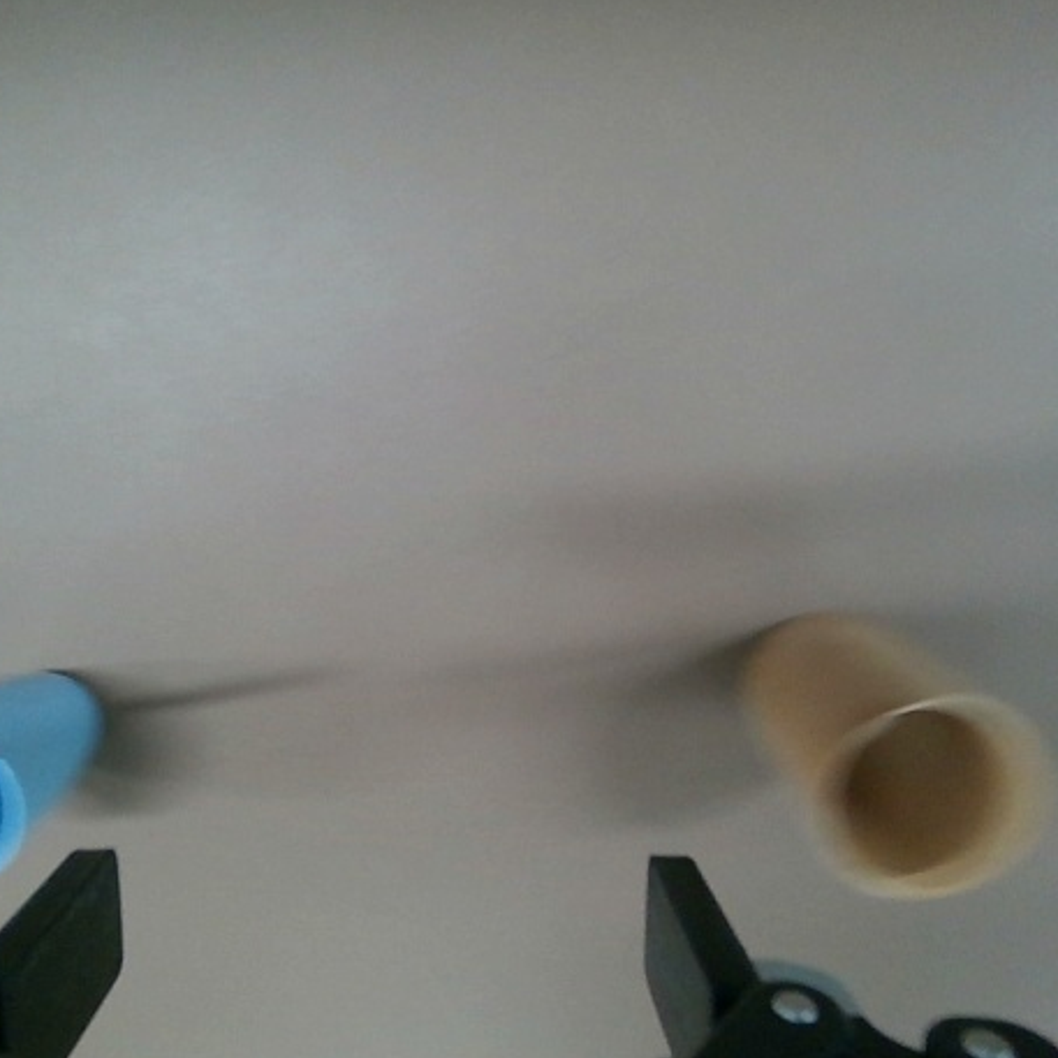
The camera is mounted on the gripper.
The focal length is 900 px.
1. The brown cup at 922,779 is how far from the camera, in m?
0.394 m
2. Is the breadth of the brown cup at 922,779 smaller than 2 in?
No
